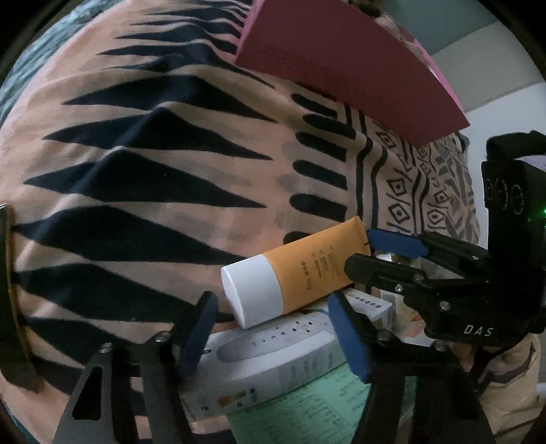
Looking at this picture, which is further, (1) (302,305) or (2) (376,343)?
(1) (302,305)

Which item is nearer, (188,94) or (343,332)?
(343,332)

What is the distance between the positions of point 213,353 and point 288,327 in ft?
0.15

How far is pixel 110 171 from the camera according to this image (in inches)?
3.83

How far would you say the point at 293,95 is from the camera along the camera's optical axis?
16.4 centimetres

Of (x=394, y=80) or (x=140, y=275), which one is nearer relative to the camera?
(x=140, y=275)

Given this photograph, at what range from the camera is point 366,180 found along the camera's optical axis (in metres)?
0.19

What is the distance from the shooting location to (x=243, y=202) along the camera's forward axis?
0.14 m

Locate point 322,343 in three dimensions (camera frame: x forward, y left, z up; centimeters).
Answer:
(9.6, -2.5, -5.3)

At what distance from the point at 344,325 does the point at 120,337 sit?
0.13 meters

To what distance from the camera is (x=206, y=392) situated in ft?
0.24

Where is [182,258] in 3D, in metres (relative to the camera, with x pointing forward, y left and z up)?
(0.116, 0.055, -0.011)

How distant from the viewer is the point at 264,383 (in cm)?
8.2

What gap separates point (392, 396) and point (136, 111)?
20.7 cm

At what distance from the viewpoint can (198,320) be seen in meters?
0.09

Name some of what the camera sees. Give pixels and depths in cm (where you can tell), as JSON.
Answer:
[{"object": "patterned bedspread", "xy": [143, 178], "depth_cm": 10.9}, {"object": "white cap", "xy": [254, 291], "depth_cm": 10.9}, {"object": "white carton", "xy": [273, 355], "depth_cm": 9.2}, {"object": "pink container", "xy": [345, 65]}]

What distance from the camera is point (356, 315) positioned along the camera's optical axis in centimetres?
8.8

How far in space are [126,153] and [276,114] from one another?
11.6cm
